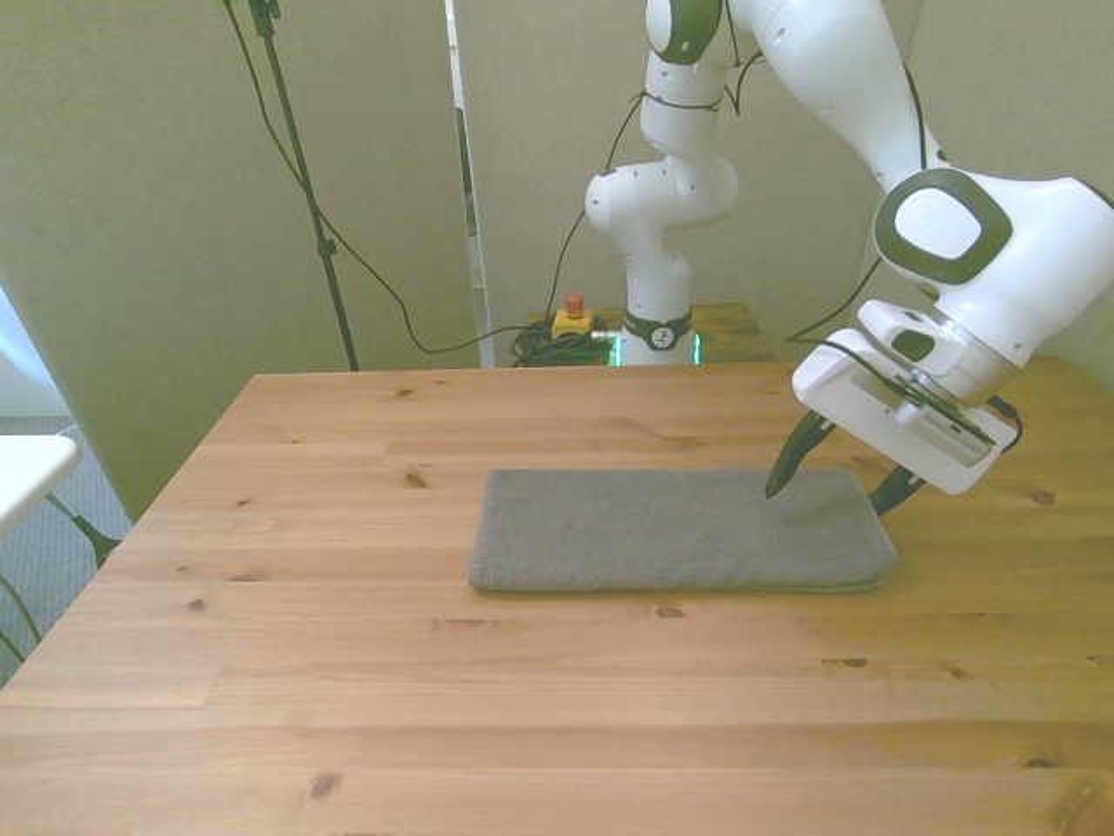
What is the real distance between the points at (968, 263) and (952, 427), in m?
0.147
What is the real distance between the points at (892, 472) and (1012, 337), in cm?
16.6
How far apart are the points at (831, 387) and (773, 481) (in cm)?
11.2
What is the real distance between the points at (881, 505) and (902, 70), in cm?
42.0
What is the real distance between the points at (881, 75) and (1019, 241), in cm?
23.1
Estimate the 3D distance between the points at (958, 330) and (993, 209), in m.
0.095
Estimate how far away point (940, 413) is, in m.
0.600
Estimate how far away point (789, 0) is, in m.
0.650
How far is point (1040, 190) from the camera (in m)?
0.530
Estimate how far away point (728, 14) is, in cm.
74.1
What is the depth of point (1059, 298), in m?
0.519
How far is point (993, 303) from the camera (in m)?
0.540
